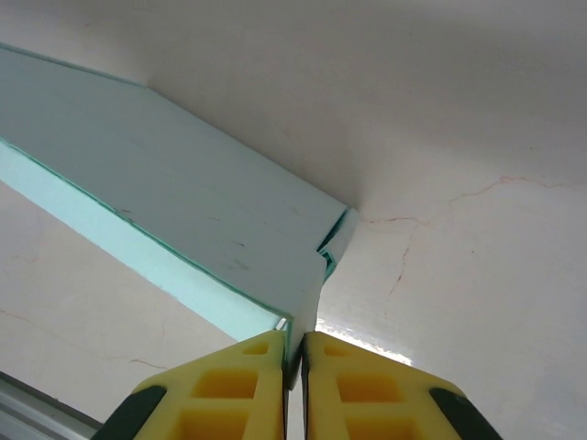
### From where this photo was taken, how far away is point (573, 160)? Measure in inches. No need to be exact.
7 in

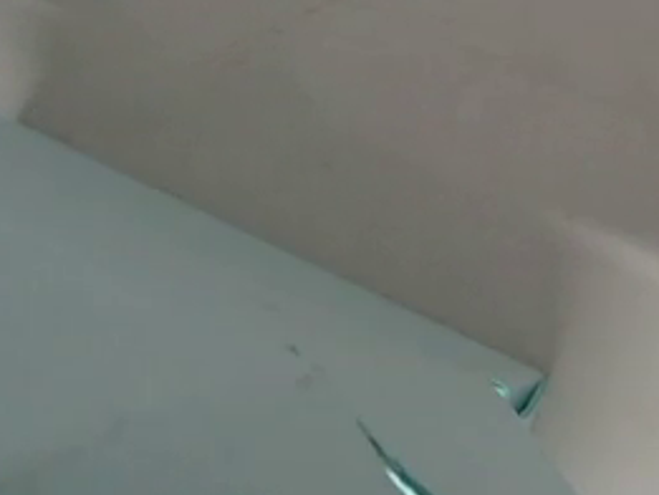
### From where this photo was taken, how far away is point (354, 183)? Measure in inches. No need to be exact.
9 in

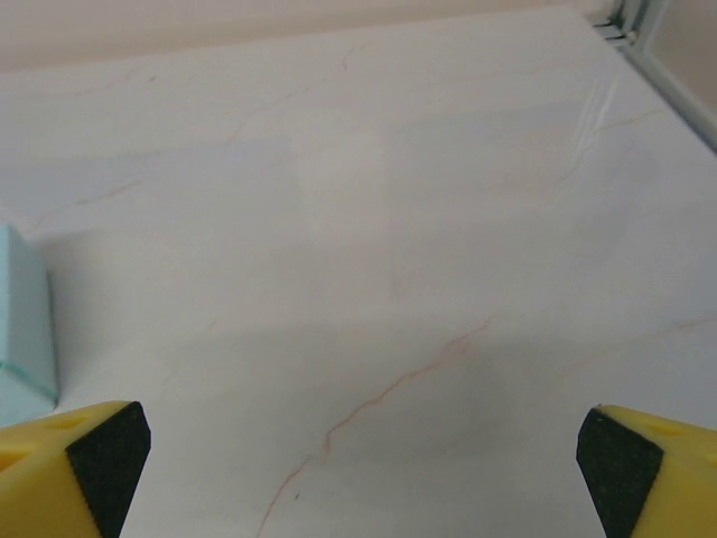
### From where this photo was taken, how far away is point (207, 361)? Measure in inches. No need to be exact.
9 in

